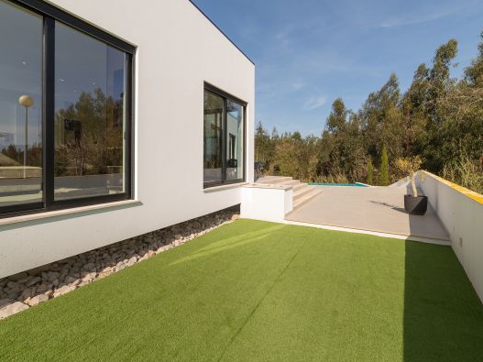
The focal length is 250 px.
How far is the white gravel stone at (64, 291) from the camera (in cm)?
271.5
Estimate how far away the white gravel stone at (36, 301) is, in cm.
250.7
